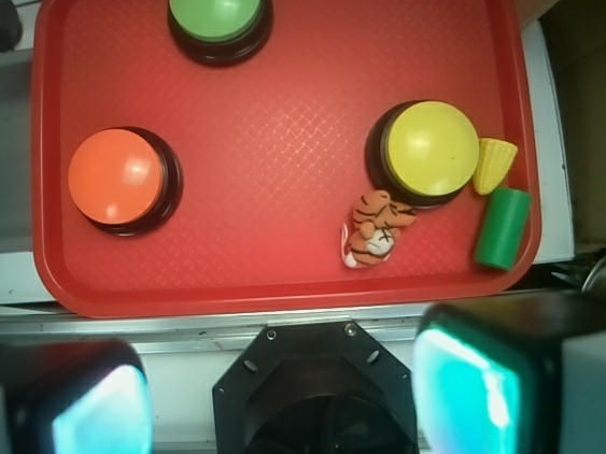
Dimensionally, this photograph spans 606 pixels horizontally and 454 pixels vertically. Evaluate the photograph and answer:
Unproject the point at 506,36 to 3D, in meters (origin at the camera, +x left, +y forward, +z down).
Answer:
(-0.176, 0.300, -0.165)

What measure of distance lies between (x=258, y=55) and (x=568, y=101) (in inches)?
10.94

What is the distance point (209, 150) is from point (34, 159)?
0.143 m

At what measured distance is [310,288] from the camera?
0.285 metres

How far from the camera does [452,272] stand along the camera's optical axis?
30.0cm

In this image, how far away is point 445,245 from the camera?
30.1cm

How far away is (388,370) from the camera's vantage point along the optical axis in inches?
10.67

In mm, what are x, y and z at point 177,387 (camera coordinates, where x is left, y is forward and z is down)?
(104, 282, 133)

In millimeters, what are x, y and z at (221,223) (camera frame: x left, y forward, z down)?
(66, 285, -3)

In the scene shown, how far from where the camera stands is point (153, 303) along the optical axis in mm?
268

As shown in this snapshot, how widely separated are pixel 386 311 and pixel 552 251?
15.9cm

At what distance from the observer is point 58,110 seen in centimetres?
27.9

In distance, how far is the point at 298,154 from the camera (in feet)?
0.966

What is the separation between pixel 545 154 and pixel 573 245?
8.5 centimetres

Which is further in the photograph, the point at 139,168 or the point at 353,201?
the point at 353,201

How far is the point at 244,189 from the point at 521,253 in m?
0.230

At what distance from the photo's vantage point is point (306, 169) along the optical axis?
29.4 centimetres

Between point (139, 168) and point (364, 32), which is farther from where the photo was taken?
point (364, 32)

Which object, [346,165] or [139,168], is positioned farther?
[346,165]

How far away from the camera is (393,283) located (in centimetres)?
29.1

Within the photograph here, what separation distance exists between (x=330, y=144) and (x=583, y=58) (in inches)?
9.28
